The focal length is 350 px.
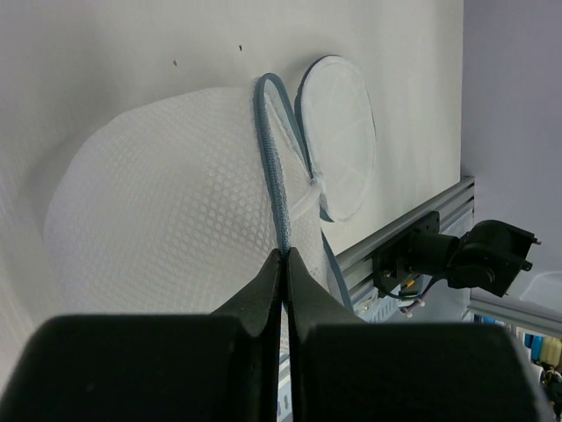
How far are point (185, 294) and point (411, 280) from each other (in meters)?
0.466

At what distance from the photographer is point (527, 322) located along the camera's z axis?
0.717m

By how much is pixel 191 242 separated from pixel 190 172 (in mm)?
30

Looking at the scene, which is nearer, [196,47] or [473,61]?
[196,47]

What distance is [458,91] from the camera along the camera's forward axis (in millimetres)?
607

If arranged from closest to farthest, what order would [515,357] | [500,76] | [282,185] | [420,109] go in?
[515,357] → [282,185] → [420,109] → [500,76]

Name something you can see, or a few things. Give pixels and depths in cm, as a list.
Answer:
- counter (132, 45): 21.2 cm
- laundry bag (167, 192): 15.1 cm

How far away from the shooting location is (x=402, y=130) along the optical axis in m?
0.474

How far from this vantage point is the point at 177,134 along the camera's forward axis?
162mm

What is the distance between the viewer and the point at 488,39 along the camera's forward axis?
62.1 centimetres

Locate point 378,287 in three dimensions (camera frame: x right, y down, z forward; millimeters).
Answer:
(124, 101, 463)

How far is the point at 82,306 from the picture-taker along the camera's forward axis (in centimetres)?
16.8

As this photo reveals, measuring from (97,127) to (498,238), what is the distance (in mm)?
432

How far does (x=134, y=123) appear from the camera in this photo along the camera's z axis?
178mm

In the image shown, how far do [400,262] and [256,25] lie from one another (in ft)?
1.183

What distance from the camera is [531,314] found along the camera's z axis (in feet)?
2.351

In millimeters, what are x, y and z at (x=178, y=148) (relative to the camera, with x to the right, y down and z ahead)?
(-49, -30, 157)

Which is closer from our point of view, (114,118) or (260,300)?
(260,300)
